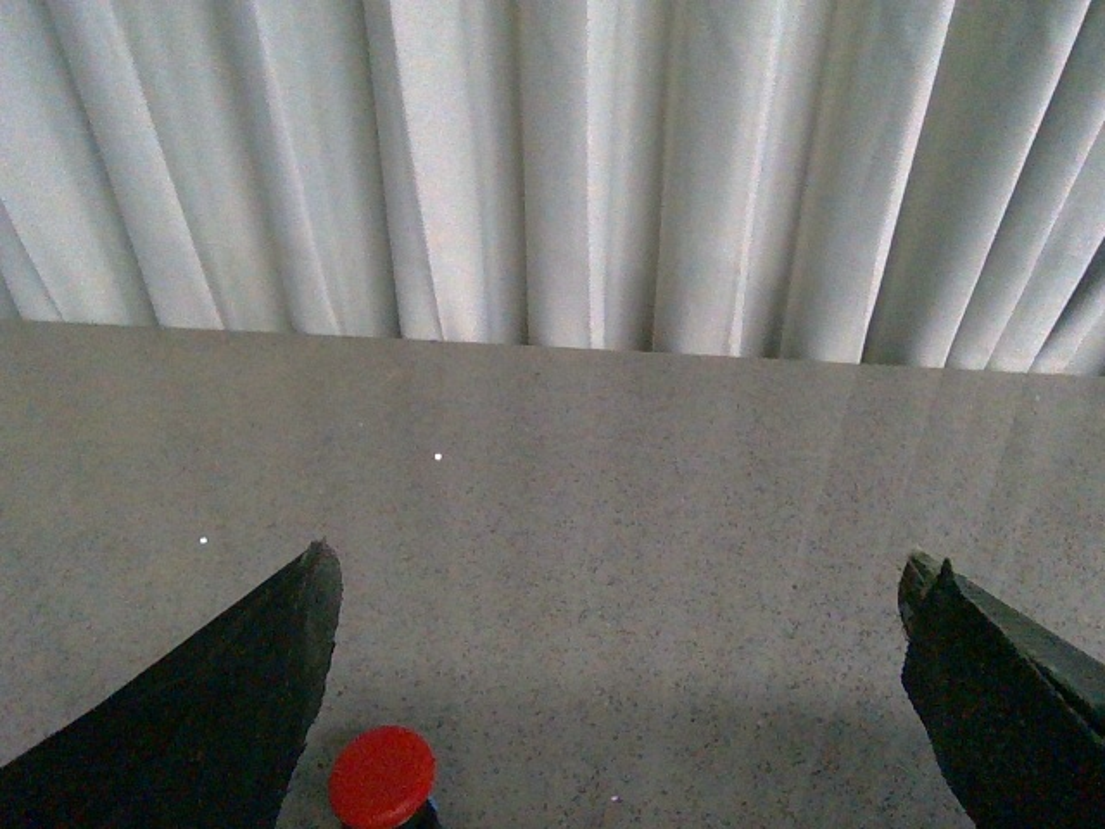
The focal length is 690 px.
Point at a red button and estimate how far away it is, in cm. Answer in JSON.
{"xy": [382, 779], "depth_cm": 23.9}
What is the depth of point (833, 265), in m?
0.614
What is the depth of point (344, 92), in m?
0.602
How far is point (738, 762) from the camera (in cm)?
31.9
